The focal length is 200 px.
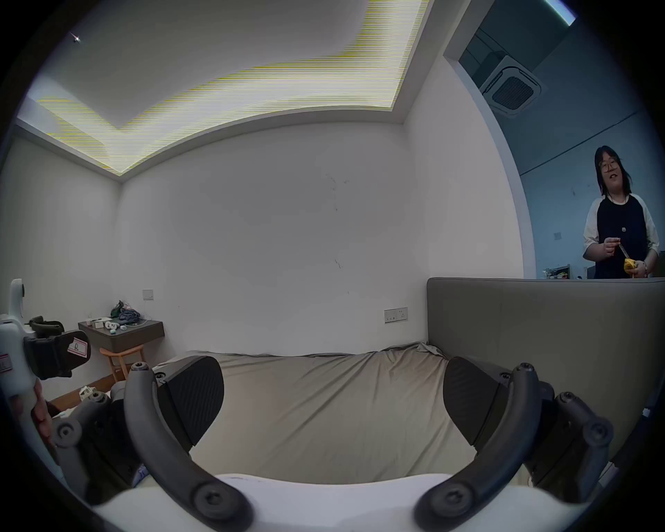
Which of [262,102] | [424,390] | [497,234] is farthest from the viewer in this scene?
[262,102]

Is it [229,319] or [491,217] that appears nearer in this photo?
[491,217]

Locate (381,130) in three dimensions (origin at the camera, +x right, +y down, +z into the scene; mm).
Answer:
(419, -1168, 1403)

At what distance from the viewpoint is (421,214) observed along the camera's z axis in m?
1.376

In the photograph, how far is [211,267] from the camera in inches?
52.73

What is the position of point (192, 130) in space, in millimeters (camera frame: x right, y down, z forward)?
(-1267, -1234, 1194)

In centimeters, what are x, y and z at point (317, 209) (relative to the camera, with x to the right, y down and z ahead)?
(-11.0, -40.6, 136.7)

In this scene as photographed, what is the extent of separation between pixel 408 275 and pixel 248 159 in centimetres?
156.1

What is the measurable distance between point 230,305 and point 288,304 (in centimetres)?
45.8

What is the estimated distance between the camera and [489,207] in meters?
0.687

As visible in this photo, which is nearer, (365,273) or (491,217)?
(491,217)

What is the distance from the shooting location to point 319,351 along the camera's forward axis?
1332 mm

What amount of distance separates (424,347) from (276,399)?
1.005m

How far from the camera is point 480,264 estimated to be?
0.803 metres

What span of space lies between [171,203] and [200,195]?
1.180 feet

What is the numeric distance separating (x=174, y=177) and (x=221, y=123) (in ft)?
2.251

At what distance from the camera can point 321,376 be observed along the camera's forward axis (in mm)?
1017

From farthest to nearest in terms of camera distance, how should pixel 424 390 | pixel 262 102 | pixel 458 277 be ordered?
pixel 262 102, pixel 458 277, pixel 424 390

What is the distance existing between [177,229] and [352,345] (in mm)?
1726

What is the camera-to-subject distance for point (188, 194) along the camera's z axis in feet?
4.454

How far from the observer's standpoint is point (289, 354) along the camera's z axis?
4.355 ft

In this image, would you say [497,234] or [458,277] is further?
[458,277]

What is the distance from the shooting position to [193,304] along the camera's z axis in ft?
4.344
